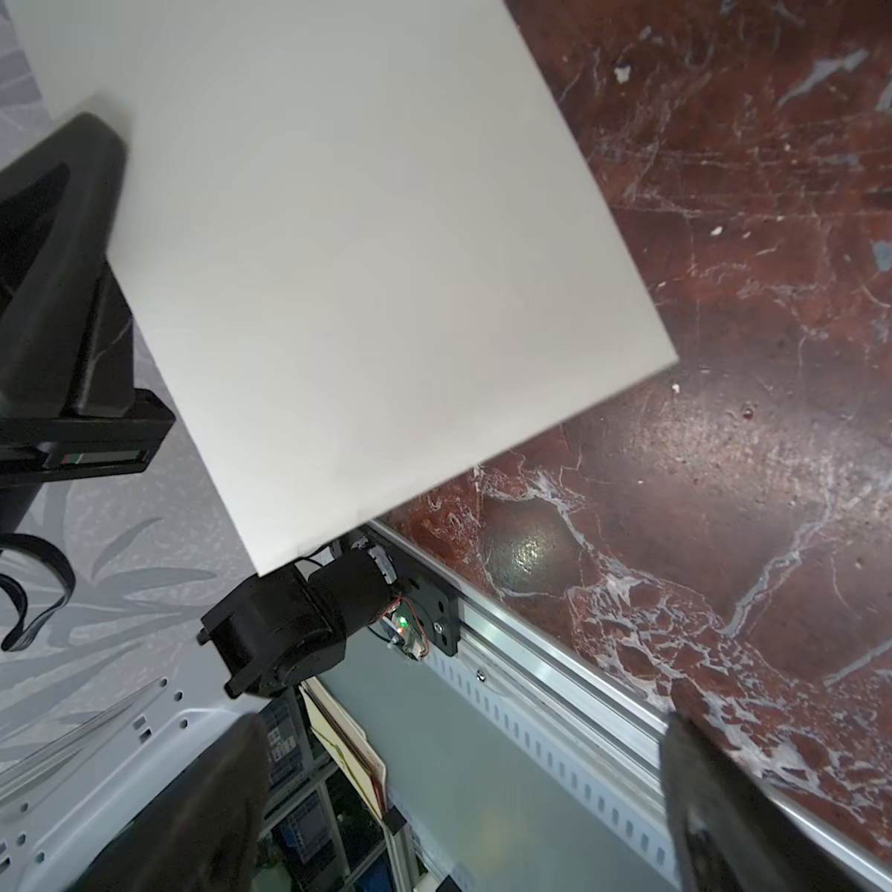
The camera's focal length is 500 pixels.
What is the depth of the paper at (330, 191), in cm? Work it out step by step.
Physical size ≈ 13.4 cm
Opposite edges: (125, 292), (545, 87)
Size in pixels = sqrt((545 - 125)^2 + (292 - 87)^2) = 467 px
Distance from the camera = focal length * physical size / size in pixels = 500 * 13.4 / 467 = 14.3 cm
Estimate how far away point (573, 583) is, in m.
0.303
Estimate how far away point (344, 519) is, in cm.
15.2
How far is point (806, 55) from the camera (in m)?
0.150
